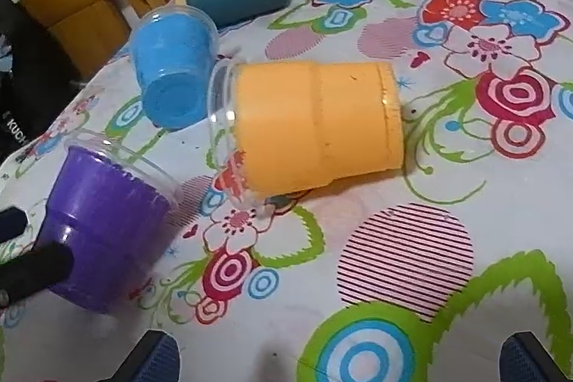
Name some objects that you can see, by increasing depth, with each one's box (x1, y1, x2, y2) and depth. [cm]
1. orange plastic cup: [210, 61, 404, 198]; 17.6 cm
2. blue plastic cup: [129, 5, 219, 130]; 27.4 cm

